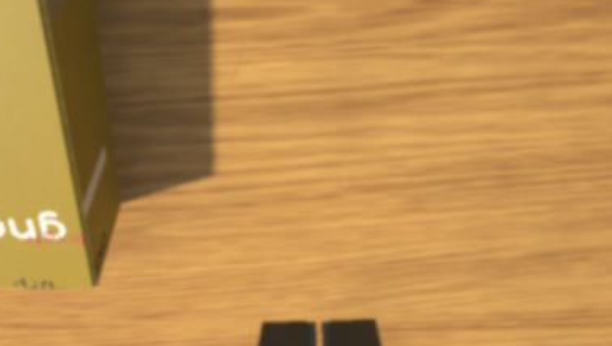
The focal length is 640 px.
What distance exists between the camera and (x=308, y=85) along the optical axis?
0.17 m

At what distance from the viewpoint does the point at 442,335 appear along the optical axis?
0.25 metres

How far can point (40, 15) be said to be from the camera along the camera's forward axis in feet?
0.41

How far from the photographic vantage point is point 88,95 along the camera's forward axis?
6.20 inches
